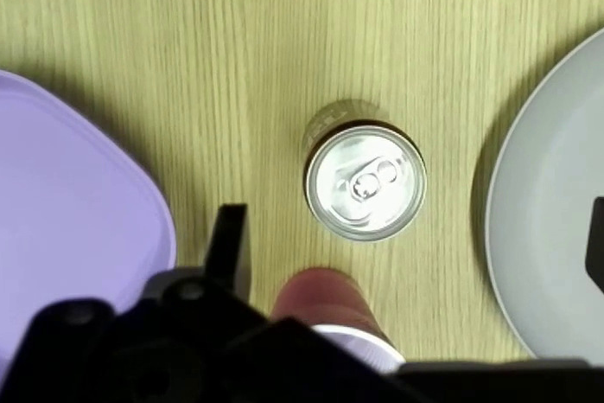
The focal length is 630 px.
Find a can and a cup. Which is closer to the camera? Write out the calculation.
Can: pixel (366, 169), depth ~ 27.8 cm
Cup: pixel (320, 298), depth ~ 32.6 cm
Compare the depths: 27.8 < 32.6
Answer: can
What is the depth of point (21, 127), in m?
0.38
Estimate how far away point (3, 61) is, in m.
0.38
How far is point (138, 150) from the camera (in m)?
0.39
